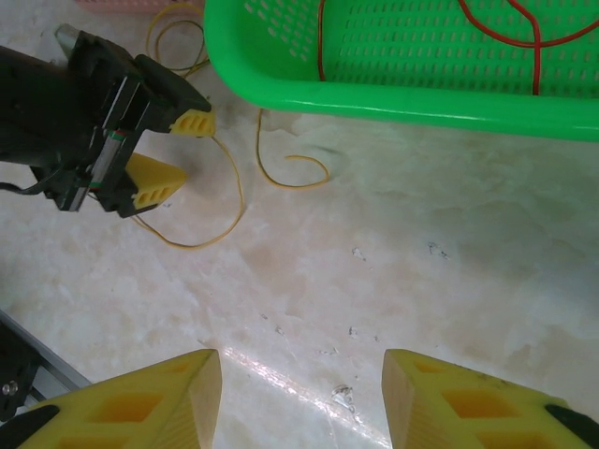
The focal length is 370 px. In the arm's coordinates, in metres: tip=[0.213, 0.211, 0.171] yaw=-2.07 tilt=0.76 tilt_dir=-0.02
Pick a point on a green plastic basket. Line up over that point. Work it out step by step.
Green plastic basket: pixel (406, 60)
Going straight down, the gripper lands at: (399, 329)
Offset right in the picture ≈ 0.018 m
Offset up in the picture ≈ 0.187 m
Picture right, in the arm's axes = (cos(yaw), sin(yaw)) = (cos(-2.07), sin(-2.07)) = (-0.479, -0.878)
Picture up, in the arm's axes = (-sin(yaw), cos(yaw)) = (0.878, -0.479)
Move = offset right * picture right + offset up * picture up = 0.018 * (-0.479, -0.878) + 0.187 * (0.878, -0.479) = (0.156, -0.105) m
Goal = tip + move = (0.213, 0.211) + (0.156, -0.105) = (0.369, 0.106) m
Length of the move = sqrt(0.156^2 + (-0.105)^2) = 0.188 m
Lined up before moving (within 0.02 m)? 0.188 >= 0.02, so no
